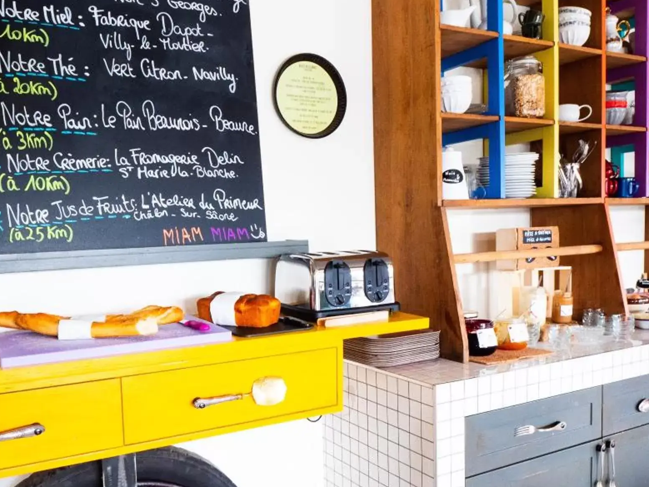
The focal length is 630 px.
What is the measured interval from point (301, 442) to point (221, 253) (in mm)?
745

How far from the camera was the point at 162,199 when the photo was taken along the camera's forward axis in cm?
180

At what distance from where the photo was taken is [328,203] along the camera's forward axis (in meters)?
2.16

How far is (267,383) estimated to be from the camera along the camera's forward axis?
147 cm

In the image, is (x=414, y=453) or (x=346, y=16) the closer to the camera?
(x=414, y=453)

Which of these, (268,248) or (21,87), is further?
(268,248)

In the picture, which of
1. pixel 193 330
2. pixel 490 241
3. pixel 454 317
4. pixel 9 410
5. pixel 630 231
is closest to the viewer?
pixel 9 410

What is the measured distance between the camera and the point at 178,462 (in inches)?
62.2

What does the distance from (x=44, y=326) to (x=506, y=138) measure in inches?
71.5

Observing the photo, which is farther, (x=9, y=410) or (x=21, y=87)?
(x=21, y=87)

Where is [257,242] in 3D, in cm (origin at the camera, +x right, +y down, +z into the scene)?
(-22, 0, 198)

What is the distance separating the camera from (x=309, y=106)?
2116 millimetres

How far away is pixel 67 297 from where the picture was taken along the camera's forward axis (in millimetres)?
1694

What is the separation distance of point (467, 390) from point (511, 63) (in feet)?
3.89

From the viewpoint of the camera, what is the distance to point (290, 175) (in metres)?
2.09

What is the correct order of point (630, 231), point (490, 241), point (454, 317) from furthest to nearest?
point (630, 231)
point (490, 241)
point (454, 317)

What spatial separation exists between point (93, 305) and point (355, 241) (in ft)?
3.04

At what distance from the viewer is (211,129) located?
6.25ft

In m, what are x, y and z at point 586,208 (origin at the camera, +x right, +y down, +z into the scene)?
(0.99, -0.13, 2.53)

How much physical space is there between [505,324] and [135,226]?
4.03 ft

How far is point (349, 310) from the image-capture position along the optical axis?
1.74m

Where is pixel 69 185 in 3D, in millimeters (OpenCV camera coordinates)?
(-697, -156, 1666)

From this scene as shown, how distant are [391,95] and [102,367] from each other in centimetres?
135
